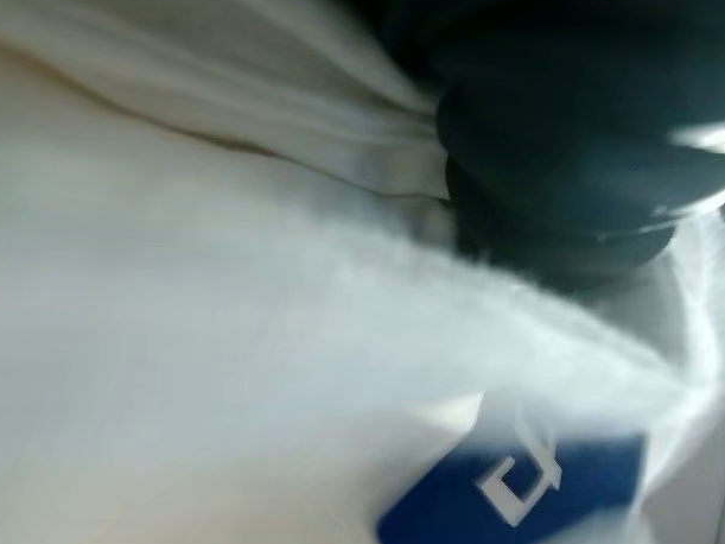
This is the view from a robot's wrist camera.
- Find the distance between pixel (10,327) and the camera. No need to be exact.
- about 9 cm
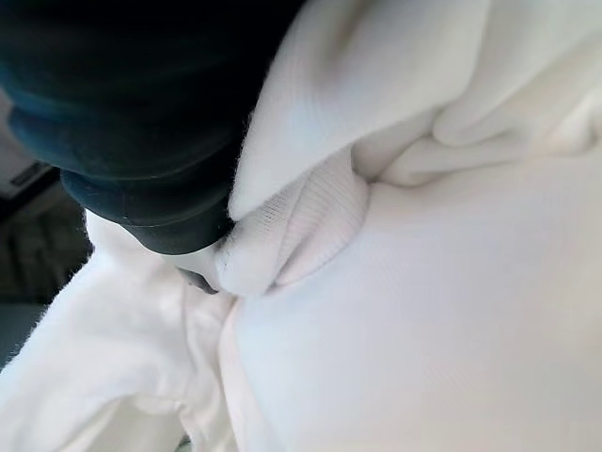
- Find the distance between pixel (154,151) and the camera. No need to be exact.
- about 6 cm
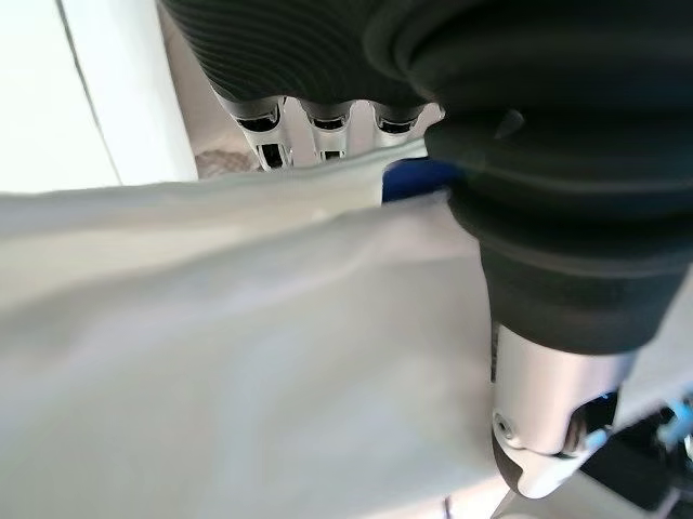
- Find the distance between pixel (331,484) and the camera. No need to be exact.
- about 12 cm
